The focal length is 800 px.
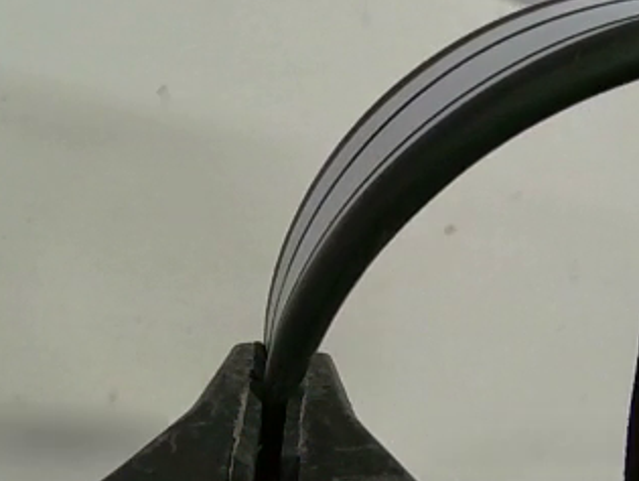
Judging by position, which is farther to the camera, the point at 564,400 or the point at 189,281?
the point at 564,400

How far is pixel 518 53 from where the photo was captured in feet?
0.364

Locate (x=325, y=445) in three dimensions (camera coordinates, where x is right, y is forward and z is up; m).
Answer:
(0.001, 0.095, -0.025)

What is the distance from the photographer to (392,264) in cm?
50.1

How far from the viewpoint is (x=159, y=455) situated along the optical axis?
9.3 cm

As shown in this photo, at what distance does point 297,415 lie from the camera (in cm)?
10.8

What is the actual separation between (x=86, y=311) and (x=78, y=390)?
0.040m

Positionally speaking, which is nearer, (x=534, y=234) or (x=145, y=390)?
(x=145, y=390)

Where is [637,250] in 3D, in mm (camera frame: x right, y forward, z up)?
(248, 621, -8)

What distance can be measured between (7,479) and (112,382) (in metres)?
0.066

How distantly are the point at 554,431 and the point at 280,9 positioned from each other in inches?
12.99

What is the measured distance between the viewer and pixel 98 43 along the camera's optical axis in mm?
454

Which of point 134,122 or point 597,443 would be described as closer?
point 134,122

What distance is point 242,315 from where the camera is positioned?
43.9 cm

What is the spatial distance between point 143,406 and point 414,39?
332mm

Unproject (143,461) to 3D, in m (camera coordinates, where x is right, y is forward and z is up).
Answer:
(-0.021, 0.091, -0.026)

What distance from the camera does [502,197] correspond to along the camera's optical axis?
0.568 m

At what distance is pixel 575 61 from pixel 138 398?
0.334 m

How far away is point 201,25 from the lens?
0.493 metres

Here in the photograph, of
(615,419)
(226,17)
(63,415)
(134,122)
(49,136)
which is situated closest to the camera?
(63,415)

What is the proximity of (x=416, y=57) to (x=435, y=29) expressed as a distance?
35mm

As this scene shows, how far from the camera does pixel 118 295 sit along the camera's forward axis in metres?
0.409

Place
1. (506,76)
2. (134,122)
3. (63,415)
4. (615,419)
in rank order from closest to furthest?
(506,76), (63,415), (134,122), (615,419)
